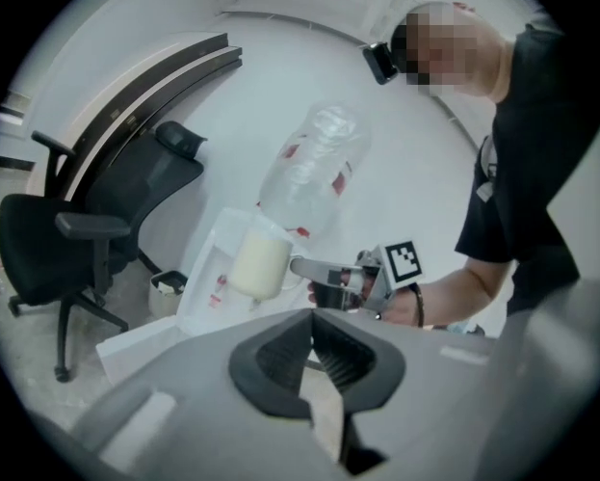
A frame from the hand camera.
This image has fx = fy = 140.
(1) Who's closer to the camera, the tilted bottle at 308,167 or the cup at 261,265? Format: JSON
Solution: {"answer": "cup"}
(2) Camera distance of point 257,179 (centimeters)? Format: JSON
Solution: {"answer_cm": 78}
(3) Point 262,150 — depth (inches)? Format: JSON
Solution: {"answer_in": 30}
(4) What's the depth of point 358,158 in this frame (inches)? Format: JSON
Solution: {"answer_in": 17}
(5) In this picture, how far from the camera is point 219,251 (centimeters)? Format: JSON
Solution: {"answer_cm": 36}
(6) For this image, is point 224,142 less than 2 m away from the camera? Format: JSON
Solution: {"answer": true}
